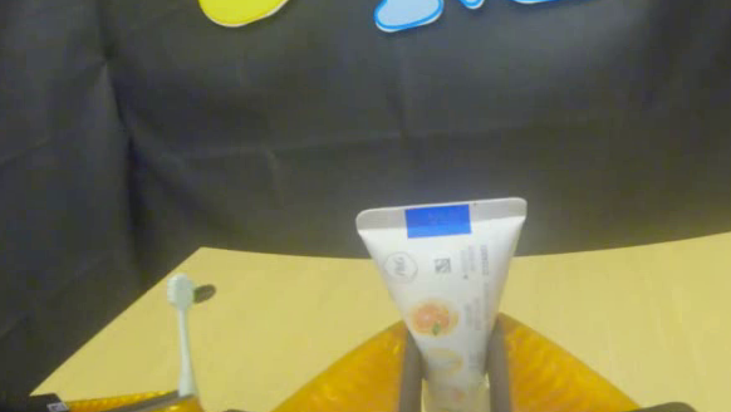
the point at <709, 258> camera range - 35.7 cm.
the point at <147, 337> depth estimate - 51.7 cm.
farther object (the point at <621, 358> | the point at <128, 137>) - The point at <128, 137>.
the point at <677, 243> distance from viewpoint - 40.6 cm.
depth of the point at <156, 289> - 63.6 cm.
viewer distance to the point at <251, 20> - 64.6 cm.
